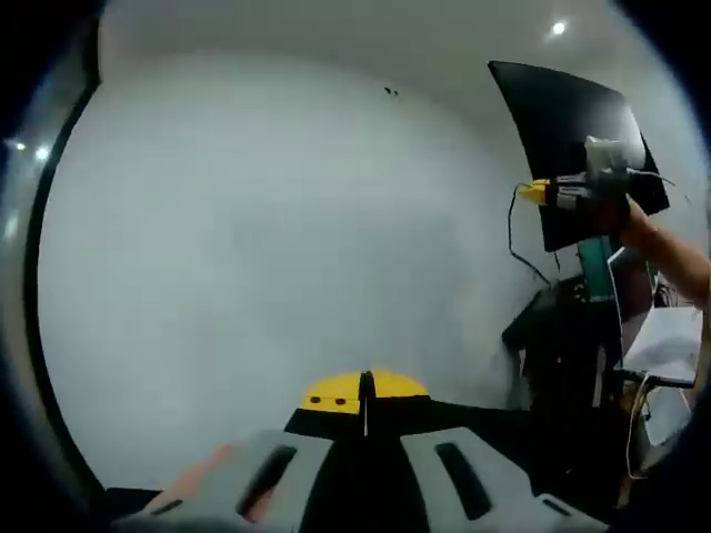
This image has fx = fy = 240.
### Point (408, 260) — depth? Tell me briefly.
About 33.4 inches from the camera.

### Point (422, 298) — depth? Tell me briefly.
About 33.0 inches from the camera.

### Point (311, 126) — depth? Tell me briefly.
About 30.9 inches from the camera.

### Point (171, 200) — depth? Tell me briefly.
About 18.0 inches from the camera.

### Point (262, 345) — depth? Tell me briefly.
About 20.4 inches from the camera.

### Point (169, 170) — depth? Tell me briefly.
About 18.1 inches from the camera.

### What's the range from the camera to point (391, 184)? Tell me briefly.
About 36.0 inches from the camera.

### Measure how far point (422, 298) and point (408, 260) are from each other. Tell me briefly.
5.9 inches

